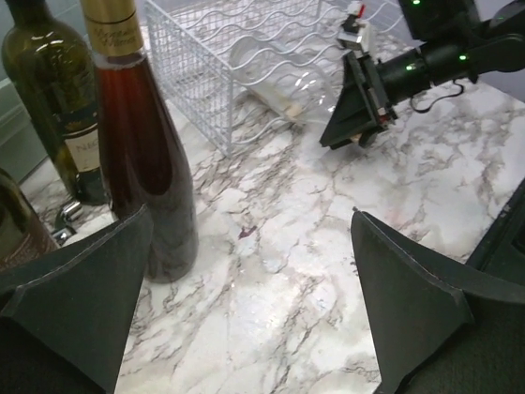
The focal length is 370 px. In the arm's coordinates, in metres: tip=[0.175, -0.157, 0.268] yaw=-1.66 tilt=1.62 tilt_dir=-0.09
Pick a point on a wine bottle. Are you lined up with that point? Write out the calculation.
Wine bottle: pixel (7, 236)
Spot straight below the gripper: (235, 382)
Error right in the picture ≈ -0.152 m
Error up in the picture ≈ 0.041 m
Picture right, in the arm's axes = (cos(yaw), sin(yaw)) = (cos(-1.66), sin(-1.66)) = (-0.089, -0.996)
Picture up, in the arm's axes = (-sin(yaw), cos(yaw)) = (0.996, -0.089)
Move = error right × picture right + error up × picture up = -0.152 × (-0.089, -0.996) + 0.041 × (0.996, -0.089) = (0.054, 0.148) m
Goal = tip + move = (0.175, -0.157) + (0.054, 0.148) = (0.229, -0.009) m
Distance to move = √(0.054² + 0.148²) = 0.158 m
Lined up (within 0.02 m)? 0.158 ≥ 0.02, so no
